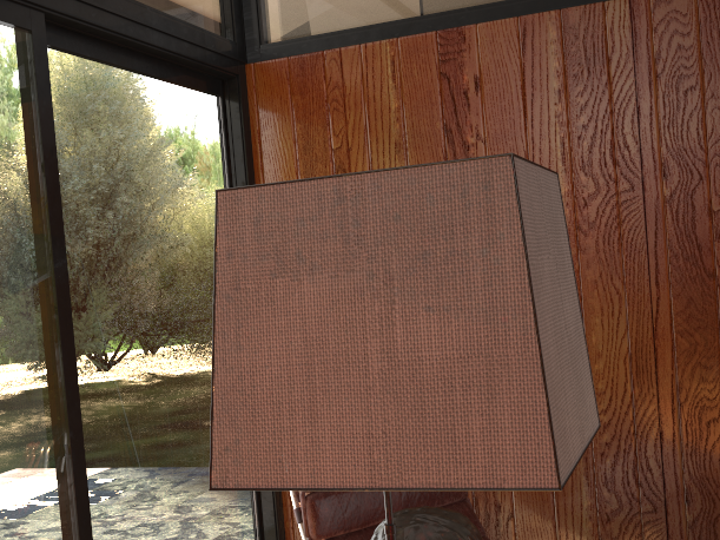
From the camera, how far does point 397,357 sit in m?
0.90

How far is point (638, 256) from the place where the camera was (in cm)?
300

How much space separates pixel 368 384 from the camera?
0.90m

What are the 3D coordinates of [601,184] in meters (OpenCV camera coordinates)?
(0.67, -0.24, 3.02)

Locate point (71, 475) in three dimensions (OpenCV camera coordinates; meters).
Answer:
(-0.64, 0.46, 2.27)

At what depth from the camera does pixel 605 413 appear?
119 inches

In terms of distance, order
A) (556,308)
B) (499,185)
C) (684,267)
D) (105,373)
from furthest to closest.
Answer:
1. (684,267)
2. (105,373)
3. (556,308)
4. (499,185)

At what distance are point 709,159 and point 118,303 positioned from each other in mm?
1630

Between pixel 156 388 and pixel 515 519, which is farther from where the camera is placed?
pixel 515 519

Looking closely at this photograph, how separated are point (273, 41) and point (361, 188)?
2.54m

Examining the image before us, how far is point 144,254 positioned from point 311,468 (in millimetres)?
1932

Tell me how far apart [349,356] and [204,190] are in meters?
2.30

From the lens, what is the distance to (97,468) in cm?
245

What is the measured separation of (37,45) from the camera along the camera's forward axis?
2289 millimetres

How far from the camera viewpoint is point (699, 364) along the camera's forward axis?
2.95 metres

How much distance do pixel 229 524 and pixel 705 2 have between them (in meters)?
1.99

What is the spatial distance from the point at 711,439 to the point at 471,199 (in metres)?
2.30

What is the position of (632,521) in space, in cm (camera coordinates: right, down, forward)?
(77, 72, 301)

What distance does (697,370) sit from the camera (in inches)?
116

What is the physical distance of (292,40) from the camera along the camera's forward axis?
332cm

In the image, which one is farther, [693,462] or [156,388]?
[693,462]

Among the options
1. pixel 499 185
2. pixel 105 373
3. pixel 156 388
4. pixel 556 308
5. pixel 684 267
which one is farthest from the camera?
pixel 684 267

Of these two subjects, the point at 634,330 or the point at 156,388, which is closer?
the point at 156,388
